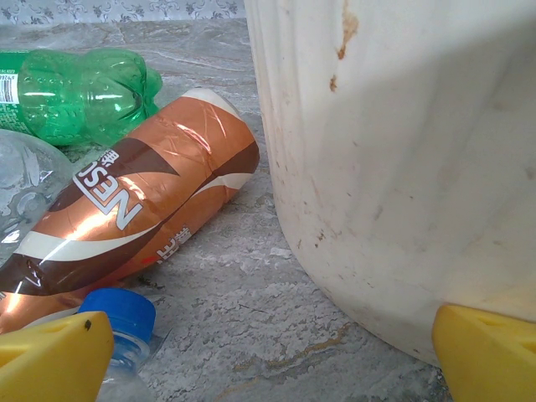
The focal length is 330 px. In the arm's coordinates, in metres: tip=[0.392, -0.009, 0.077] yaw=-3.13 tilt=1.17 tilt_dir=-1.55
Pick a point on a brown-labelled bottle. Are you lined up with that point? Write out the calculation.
Brown-labelled bottle: at (141, 209)
Spot straight below the gripper: (277, 377)
Offset right in the picture ~ -0.053 m
Offset up in the picture ~ 0.052 m
Picture right, in the arm's axes = (cos(yaw), sin(yaw)) = (cos(-3.13), sin(-3.13)) = (-1.000, -0.012)
Picture up, in the arm's axes = (-sin(yaw), cos(yaw)) = (0.012, -1.000)
Move = offset right * picture right + offset up * picture up = -0.053 * (-1.000, -0.012) + 0.052 * (0.012, -1.000) = (0.054, -0.051) m
Target = tip + move = (0.392, -0.009) + (0.054, -0.051) = (0.446, -0.060) m
Length of the move = sqrt(0.054**2 + (-0.051)**2) = 0.074 m
Lined up (within 0.02 m)? 0.074 >= 0.02, so no
